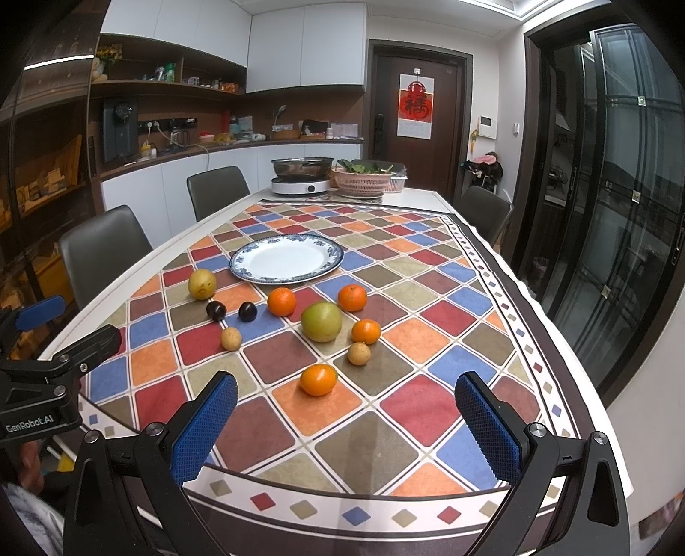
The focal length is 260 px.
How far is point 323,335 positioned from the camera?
293 mm

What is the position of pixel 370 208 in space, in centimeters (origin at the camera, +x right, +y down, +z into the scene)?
(8.0, -29.3, 86.1)

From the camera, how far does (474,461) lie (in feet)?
0.601

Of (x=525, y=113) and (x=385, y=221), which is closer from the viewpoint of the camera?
(x=385, y=221)

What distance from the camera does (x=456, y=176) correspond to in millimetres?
2185

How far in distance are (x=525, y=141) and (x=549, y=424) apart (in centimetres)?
204.4

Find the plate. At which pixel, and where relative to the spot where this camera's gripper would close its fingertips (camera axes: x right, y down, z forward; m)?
(286, 258), offset (-0.117, -0.106, 0.368)

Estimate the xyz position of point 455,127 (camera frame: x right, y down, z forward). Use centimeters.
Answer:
(105.0, -161.5, 201.8)

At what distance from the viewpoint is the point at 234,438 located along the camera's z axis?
0.649 feet

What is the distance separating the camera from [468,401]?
93 millimetres

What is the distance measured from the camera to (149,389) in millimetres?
225

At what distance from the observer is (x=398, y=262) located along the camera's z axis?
0.510m

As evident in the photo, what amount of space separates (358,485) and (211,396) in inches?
6.15

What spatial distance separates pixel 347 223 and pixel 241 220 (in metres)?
0.316

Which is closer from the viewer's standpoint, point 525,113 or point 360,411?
point 360,411

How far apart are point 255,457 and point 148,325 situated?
272 millimetres

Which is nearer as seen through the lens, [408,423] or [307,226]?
[408,423]

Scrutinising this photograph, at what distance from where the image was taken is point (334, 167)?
103.2cm

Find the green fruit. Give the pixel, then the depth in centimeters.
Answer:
(321, 321), 29.0 centimeters
